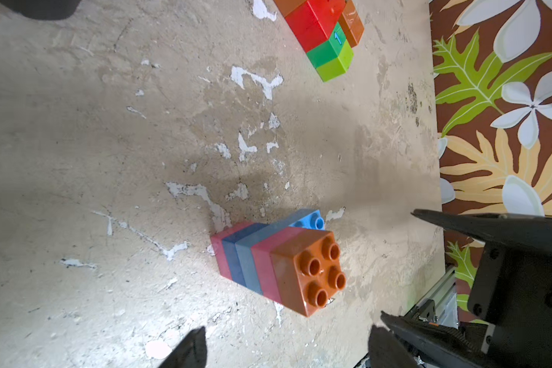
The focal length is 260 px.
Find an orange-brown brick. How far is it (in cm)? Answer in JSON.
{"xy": [305, 260], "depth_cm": 12.6}
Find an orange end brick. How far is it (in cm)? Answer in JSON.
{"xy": [351, 23], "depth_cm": 29.4}
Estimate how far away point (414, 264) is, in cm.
49.1
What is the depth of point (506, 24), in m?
0.58
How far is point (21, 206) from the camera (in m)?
0.12
